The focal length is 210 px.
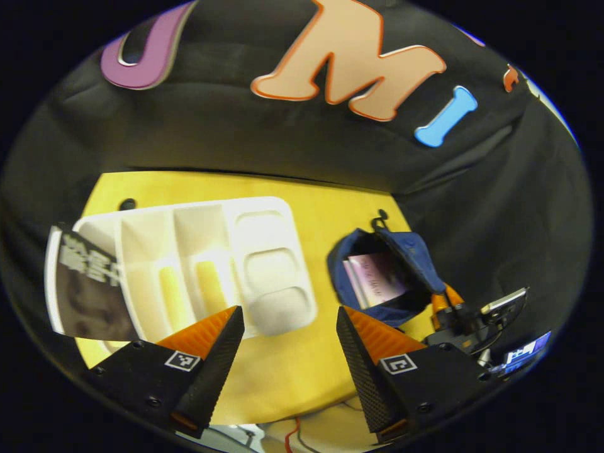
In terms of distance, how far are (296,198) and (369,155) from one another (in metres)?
0.261

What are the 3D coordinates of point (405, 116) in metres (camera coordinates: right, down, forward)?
(0.241, -0.289, 0.356)

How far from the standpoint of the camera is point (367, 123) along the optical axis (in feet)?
1.246

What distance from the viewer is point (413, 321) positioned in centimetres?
56.5

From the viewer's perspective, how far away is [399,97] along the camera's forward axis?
29.6 centimetres

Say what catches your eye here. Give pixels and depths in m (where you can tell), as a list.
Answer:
- blue schoolbag (357, 296)
- yellow wooden table (294, 371): 0.354 m
- white bookshelf (206, 264)
- dark-covered book (87, 296)

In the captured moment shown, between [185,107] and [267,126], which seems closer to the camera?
[185,107]

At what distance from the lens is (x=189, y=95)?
0.232 metres

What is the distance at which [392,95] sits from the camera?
0.293 meters

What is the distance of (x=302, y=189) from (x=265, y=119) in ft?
1.037

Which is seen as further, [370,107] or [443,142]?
[443,142]

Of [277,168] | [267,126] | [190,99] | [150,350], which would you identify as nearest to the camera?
[150,350]

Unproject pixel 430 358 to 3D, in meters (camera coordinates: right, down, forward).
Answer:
(0.063, 0.071, 0.061)

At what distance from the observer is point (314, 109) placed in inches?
12.97

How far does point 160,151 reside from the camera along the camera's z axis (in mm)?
340

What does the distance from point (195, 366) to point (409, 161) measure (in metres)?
0.703

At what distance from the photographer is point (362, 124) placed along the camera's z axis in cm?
38.4

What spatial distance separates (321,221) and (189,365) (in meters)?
0.568
